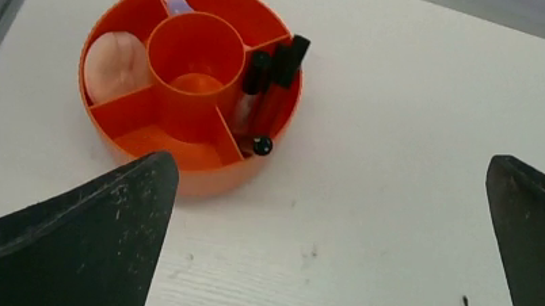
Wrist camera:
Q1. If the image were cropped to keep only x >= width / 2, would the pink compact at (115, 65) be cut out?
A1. yes

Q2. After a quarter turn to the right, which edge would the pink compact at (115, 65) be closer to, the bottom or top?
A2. top

